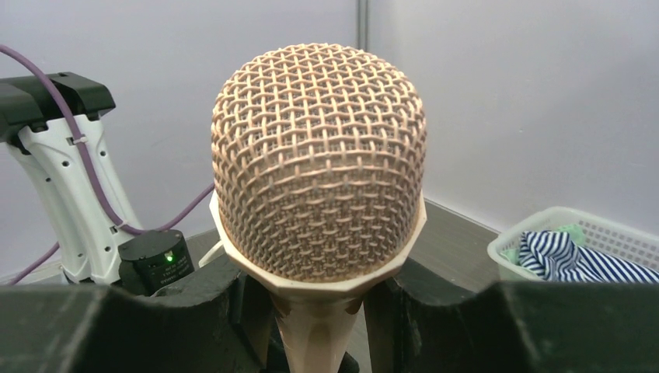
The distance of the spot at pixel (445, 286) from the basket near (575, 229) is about 69.6 centimetres.
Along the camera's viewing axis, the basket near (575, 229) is 62.0 centimetres out.
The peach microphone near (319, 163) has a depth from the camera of 5.4 centimetres.
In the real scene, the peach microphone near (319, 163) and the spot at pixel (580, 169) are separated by 75.3 centimetres, point to point.
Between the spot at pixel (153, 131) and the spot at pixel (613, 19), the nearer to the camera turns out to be the spot at pixel (613, 19).
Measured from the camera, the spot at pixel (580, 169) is 63.0 centimetres away.
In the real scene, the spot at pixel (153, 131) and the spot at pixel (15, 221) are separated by 31.3 centimetres, point to point.
